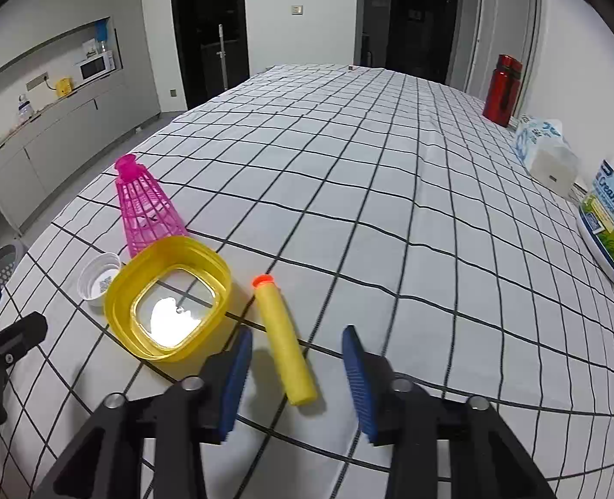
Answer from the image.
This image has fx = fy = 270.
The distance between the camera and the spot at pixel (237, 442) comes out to 3.6 inches.
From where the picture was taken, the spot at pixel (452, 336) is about 5.1 inches away.
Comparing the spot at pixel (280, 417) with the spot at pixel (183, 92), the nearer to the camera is the spot at pixel (280, 417).
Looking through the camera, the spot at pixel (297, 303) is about 5.6 inches away.
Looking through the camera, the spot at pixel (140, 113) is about 87.6 inches away.
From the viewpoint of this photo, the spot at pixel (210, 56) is 89.5 inches away.
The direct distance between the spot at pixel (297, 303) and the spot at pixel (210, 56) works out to 128.4 inches.
